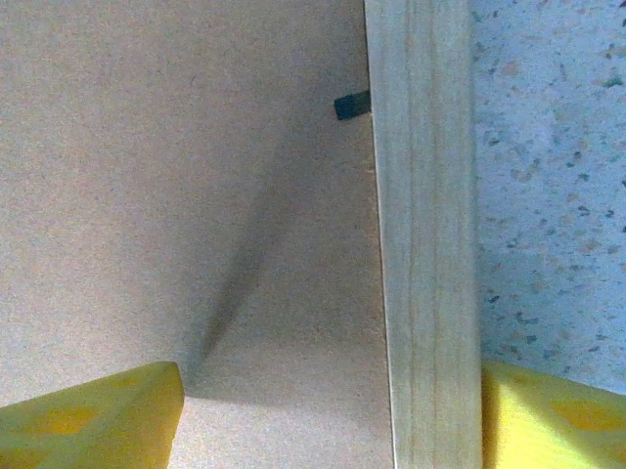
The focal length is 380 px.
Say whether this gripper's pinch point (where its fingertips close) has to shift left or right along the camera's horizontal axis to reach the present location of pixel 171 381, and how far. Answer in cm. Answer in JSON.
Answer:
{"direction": "left", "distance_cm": 3.5}

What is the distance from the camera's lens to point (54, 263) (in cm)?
11.5

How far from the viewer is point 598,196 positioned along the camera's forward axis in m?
0.09

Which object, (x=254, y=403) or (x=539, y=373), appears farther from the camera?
(x=254, y=403)

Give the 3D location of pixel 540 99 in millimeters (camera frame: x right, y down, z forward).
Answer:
(51, -32, 86)

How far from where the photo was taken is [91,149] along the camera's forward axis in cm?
10.8

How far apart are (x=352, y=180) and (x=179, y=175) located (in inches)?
1.87

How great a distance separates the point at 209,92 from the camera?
0.10 meters

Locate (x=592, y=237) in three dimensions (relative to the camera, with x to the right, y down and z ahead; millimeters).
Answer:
(65, 0, 89)

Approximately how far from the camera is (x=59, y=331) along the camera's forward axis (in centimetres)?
11.7

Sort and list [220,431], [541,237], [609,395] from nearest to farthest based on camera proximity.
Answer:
[609,395]
[541,237]
[220,431]

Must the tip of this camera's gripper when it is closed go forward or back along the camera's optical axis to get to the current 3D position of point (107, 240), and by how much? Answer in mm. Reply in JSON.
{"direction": "forward", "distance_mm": 18}

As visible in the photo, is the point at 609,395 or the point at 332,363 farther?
the point at 332,363

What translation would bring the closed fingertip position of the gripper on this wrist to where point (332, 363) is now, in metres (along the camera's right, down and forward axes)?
(0.003, 0.000, 0.013)

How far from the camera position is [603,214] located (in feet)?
0.29

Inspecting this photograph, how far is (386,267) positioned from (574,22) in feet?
0.22

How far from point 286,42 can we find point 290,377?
0.295 ft

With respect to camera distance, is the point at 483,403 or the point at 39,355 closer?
the point at 483,403

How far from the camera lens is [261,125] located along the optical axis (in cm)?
10.0

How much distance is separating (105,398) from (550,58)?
4.59 inches

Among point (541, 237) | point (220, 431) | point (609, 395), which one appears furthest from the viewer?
point (220, 431)

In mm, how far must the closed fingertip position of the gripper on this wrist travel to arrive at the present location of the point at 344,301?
21

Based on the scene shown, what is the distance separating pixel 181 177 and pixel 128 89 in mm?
28

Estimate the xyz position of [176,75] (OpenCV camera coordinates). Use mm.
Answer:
(-37, -44, 102)

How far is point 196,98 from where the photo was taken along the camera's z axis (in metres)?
0.10

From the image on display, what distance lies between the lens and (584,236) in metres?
0.09

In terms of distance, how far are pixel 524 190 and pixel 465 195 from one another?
0.063 ft
